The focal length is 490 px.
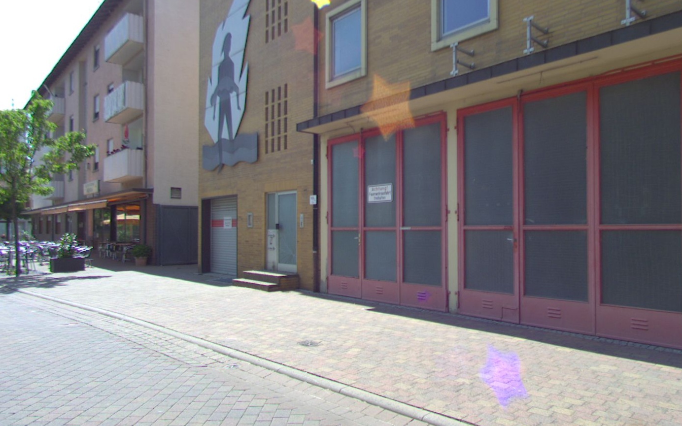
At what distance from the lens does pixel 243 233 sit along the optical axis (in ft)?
47.5

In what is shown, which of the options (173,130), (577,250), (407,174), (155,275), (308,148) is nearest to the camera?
(577,250)

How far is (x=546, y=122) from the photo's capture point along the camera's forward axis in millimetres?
7053

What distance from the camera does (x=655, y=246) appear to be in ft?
18.9

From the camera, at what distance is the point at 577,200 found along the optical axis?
659cm

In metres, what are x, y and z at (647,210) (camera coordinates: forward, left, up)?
(5.87, -3.86, 0.04)

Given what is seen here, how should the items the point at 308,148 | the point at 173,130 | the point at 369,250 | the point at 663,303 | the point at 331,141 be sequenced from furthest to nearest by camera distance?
the point at 173,130
the point at 308,148
the point at 331,141
the point at 369,250
the point at 663,303

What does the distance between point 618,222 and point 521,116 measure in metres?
2.09

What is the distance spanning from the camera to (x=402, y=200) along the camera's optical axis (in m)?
9.29

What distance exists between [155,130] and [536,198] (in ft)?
59.2

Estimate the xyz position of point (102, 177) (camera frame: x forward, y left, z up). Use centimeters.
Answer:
(2766, 1267, 184)

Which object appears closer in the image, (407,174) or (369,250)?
(407,174)

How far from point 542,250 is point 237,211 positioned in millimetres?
9883

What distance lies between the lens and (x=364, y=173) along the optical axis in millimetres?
10226

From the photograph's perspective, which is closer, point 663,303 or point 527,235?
point 663,303

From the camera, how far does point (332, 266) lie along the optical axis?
1109cm

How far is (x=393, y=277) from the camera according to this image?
9.46 metres

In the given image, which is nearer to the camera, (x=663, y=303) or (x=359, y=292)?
(x=663, y=303)

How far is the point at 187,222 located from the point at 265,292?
11.4 meters

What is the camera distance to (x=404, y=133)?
929 cm

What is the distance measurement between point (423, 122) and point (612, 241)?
3933 millimetres

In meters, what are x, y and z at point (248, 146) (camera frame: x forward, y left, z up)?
(14.27, 2.60, 1.83)

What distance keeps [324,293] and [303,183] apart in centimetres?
266
